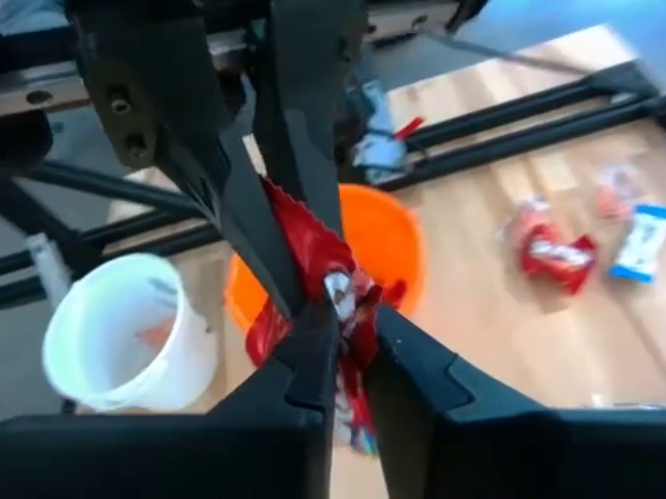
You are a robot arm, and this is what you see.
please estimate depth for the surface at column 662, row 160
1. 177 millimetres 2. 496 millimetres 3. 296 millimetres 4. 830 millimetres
2
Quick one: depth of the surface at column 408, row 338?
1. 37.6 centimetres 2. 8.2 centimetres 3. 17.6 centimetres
2
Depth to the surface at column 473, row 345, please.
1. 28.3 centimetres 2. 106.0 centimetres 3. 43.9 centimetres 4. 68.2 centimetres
3
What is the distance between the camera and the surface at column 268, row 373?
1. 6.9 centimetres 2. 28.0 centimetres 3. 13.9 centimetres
1
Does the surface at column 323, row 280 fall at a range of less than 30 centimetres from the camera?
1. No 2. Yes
2
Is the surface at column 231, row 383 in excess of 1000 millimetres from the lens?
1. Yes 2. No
2
